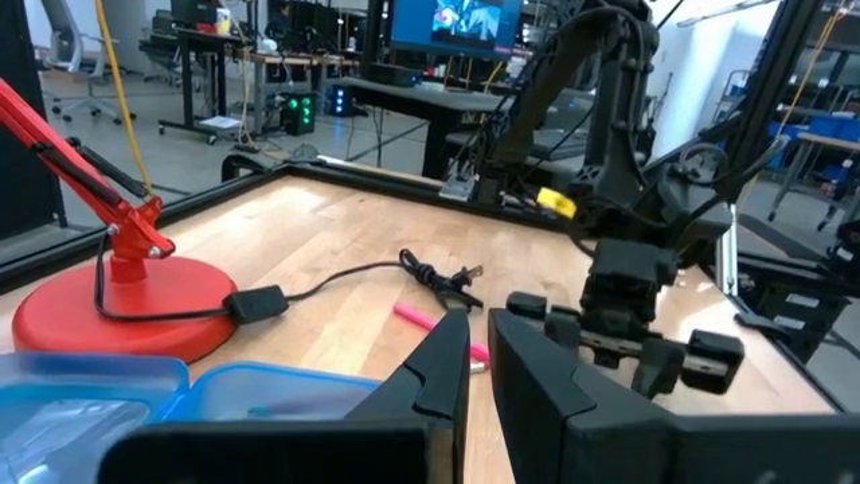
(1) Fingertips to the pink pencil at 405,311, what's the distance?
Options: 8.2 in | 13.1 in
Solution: 13.1 in
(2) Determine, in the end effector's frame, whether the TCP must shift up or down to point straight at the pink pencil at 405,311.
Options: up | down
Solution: down
